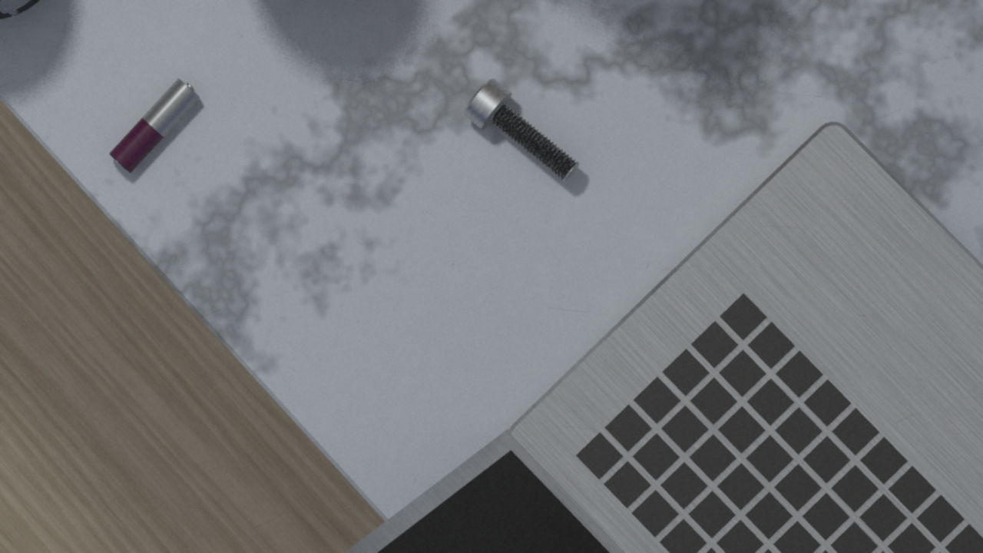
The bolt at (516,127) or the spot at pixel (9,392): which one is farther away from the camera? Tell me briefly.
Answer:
The spot at pixel (9,392), it's more distant.
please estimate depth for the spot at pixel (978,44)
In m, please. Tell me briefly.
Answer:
Estimated at 1.86 m.
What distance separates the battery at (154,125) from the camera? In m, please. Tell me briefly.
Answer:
Somewhere near 1.87 m.
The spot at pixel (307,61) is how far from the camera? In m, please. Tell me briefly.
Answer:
Somewhere near 1.88 m.
